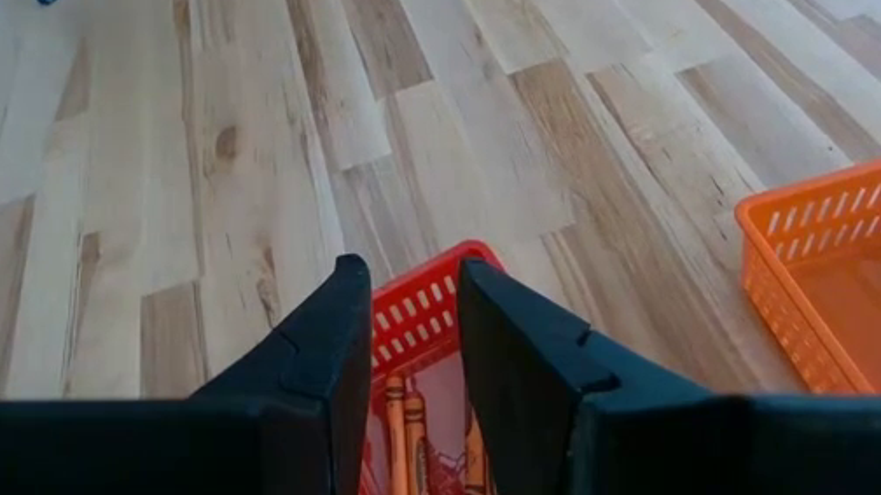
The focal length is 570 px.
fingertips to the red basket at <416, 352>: 18 cm.
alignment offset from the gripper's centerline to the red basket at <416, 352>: Right 1 cm, then down 12 cm.
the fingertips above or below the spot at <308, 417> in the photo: Above.
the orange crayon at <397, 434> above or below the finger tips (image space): Below.
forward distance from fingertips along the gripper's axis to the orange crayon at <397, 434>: 11 cm.
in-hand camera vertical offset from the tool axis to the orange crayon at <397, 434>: Down 14 cm.
